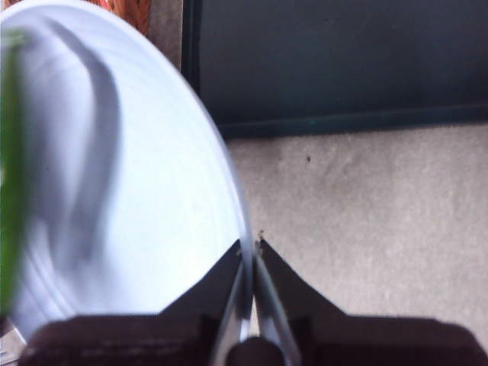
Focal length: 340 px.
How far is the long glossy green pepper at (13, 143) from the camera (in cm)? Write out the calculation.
True size ≈ 13.8 cm
Endpoints: (13, 33), (13, 293)
Apparent size = 293 - 33 = 260 px
Distance from the camera = focal length * true size / apparent size = 340 * 13.8 / 260 = 18.0 cm
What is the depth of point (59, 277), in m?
0.198
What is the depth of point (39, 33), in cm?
15.5
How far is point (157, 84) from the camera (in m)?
0.141
